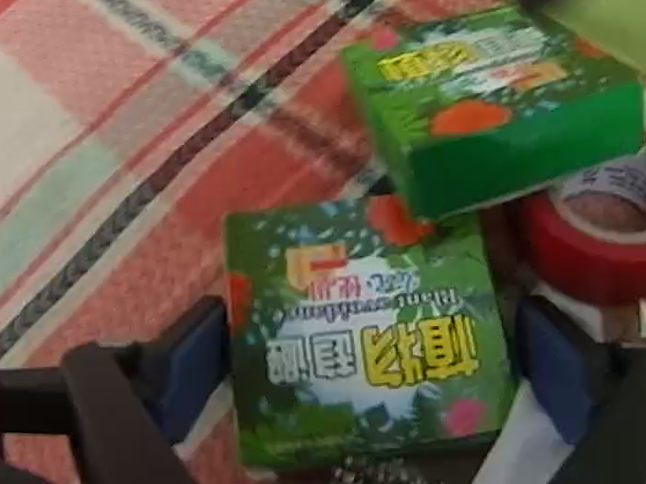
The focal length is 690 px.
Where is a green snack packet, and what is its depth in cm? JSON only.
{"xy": [366, 328], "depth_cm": 12.4}
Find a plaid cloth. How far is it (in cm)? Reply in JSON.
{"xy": [17, 53], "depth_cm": 21.8}
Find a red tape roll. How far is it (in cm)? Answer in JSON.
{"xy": [587, 261], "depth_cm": 14.5}
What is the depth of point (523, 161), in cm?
14.3
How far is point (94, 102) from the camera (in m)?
0.204
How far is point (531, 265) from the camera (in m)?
0.160
